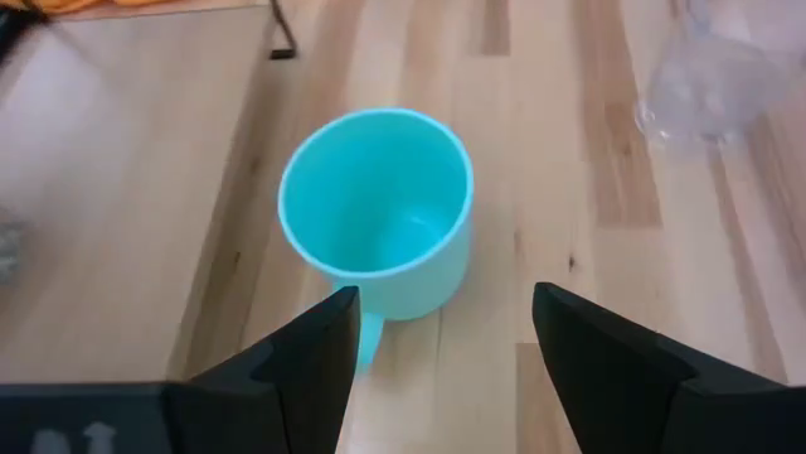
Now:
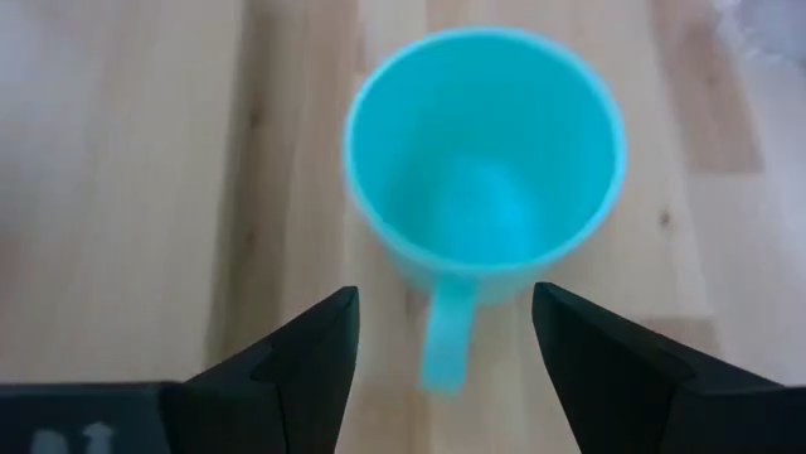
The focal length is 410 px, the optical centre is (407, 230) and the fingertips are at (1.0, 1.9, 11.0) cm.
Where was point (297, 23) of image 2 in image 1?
[296, 95]
